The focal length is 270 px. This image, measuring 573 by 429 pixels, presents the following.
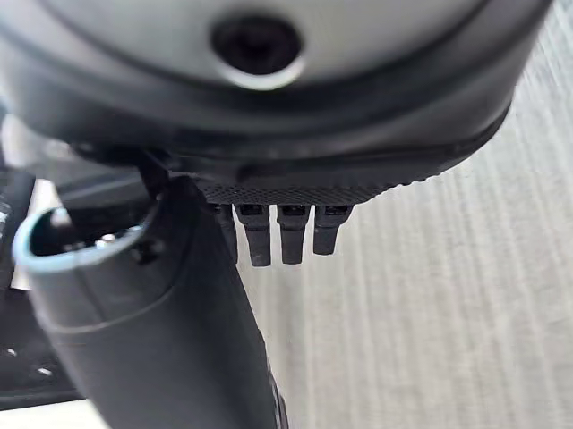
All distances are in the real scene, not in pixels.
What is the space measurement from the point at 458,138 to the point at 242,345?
7.3 centimetres

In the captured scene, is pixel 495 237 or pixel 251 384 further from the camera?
pixel 495 237

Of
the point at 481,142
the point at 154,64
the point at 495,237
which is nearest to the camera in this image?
the point at 154,64

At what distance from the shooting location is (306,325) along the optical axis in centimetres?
88.3

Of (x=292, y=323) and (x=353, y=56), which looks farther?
(x=292, y=323)

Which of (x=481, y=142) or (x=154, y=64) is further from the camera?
(x=481, y=142)

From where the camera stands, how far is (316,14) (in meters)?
0.042

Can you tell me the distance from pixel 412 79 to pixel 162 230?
0.182 ft

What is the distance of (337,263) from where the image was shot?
826 mm

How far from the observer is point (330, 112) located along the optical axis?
0.176 feet

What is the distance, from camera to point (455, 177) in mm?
643

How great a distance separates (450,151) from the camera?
0.064 metres

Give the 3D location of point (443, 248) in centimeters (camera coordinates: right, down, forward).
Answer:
(36.9, 5.8, 62.9)

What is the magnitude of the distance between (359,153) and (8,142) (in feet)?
0.245

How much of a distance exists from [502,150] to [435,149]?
0.714 m

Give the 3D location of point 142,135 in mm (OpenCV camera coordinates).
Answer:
(-27, -17, 52)

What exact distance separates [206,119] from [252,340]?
0.057 m

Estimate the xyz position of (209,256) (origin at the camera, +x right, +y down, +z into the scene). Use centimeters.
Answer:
(-1.7, 0.8, 6.2)

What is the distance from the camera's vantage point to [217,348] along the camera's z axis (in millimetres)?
63

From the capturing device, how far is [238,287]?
0.236 feet

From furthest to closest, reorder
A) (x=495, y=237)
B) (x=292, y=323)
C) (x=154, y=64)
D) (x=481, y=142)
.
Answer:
(x=292, y=323), (x=495, y=237), (x=481, y=142), (x=154, y=64)

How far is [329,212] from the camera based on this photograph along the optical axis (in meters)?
0.141

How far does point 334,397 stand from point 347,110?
88.4 centimetres
